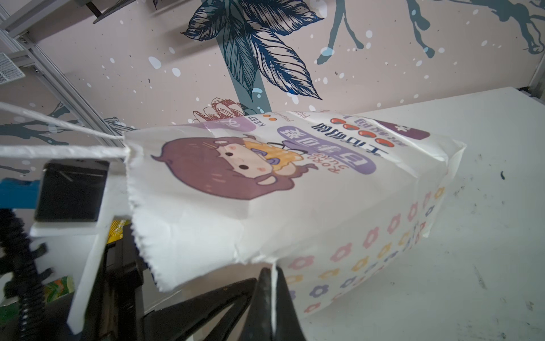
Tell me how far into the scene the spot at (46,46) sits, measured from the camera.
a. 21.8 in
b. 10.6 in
a
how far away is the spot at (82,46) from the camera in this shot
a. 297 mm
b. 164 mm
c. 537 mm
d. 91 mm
c
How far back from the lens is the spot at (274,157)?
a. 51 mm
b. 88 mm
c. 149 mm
c
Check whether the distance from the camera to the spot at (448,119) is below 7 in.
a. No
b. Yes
a
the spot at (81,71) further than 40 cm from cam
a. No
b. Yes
b
